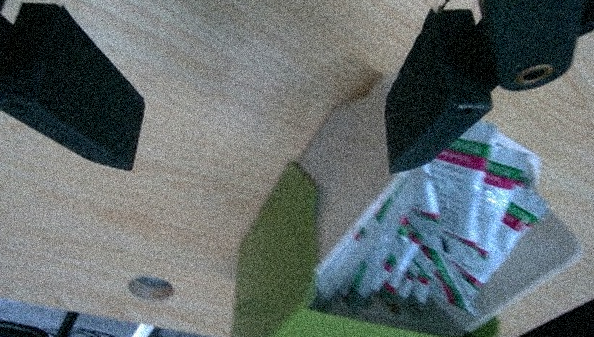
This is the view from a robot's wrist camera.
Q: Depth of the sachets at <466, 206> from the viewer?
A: It's roughly 169 millimetres from the lens.
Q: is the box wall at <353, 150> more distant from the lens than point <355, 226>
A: yes
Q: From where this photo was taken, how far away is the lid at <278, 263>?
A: Estimated at 206 millimetres.
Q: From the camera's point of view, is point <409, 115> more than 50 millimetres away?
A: yes
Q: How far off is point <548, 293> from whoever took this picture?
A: Approximately 433 millimetres.
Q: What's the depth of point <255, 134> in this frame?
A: Around 245 millimetres.
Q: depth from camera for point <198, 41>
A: Looks like 201 millimetres.
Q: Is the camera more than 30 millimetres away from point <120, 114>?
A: yes
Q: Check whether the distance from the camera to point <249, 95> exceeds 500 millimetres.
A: no
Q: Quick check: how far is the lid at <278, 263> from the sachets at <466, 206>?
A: Estimated: 117 millimetres.
